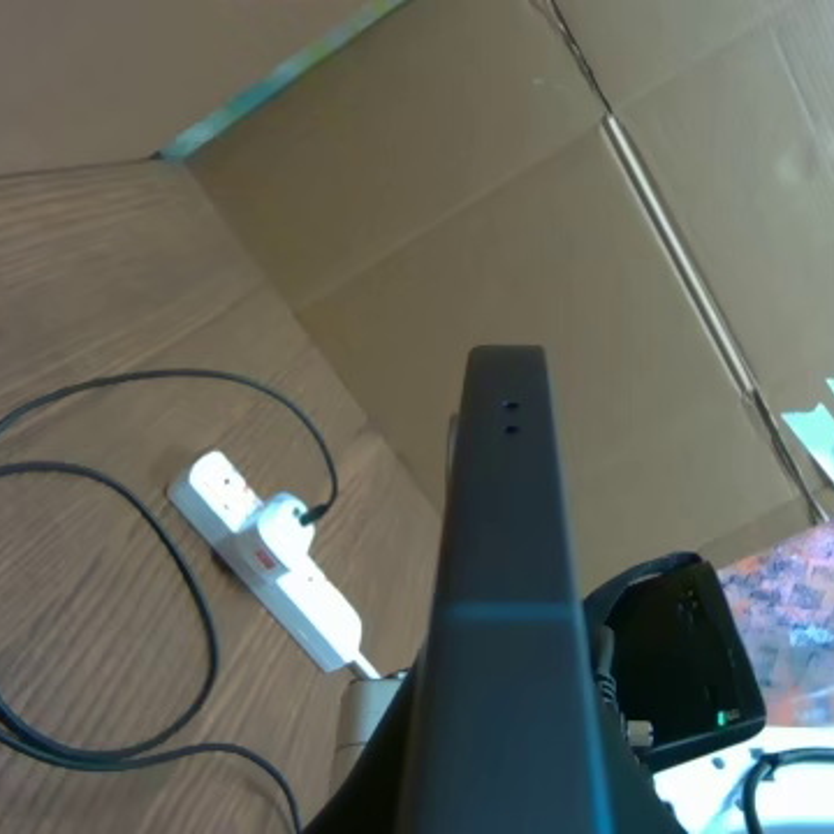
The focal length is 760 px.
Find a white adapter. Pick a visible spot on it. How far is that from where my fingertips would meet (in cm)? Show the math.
Where the fingertips would meet: at (504, 684), depth ≈ 9.5 cm
White adapter: at (255, 531), depth ≈ 56.3 cm
Ahead = object depth - fingertip depth = 56.3 - 9.5 = 46.8 cm
Right of the fingertips ≈ -19.1 cm
Down from the fingertips ≈ 5.1 cm
Distance = √(ahead² + right² + down²) = √(46.8² + (-19.1)² + 5.1²) = 50.8 cm
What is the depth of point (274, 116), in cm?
84.0
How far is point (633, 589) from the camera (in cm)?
27.0
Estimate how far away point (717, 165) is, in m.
0.845
